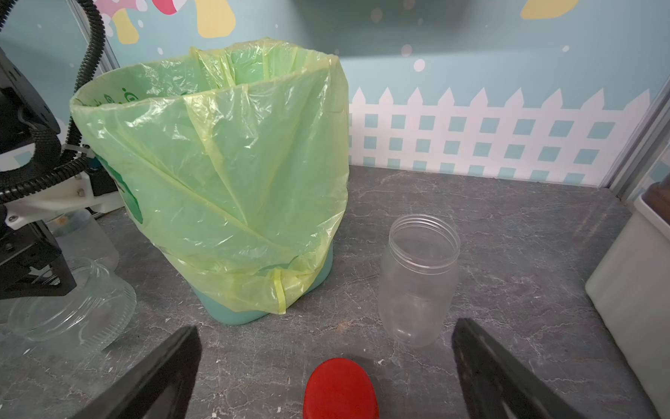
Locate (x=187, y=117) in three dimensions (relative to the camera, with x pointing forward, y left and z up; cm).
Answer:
(15.3, 9.4, 5.4)

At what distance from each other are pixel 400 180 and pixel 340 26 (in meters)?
0.321

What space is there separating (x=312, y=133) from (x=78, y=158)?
20.1 cm

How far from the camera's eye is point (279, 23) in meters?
0.527

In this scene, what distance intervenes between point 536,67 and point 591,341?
422mm

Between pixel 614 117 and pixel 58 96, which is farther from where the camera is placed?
pixel 58 96

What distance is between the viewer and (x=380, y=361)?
0.932 ft

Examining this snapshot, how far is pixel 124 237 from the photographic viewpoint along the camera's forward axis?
0.447 metres

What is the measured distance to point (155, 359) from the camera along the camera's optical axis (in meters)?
0.074

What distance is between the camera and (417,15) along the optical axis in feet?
1.547

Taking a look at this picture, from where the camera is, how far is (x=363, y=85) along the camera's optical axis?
0.555m

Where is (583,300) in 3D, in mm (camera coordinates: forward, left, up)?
(335, -308, -105)

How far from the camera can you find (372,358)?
0.287 meters

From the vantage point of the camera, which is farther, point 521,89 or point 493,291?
point 521,89

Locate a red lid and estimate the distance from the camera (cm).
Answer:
(340,397), 23.4 cm

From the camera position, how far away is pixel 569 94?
48.2 cm

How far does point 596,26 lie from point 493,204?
0.999 feet

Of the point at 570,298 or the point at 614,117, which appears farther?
the point at 614,117
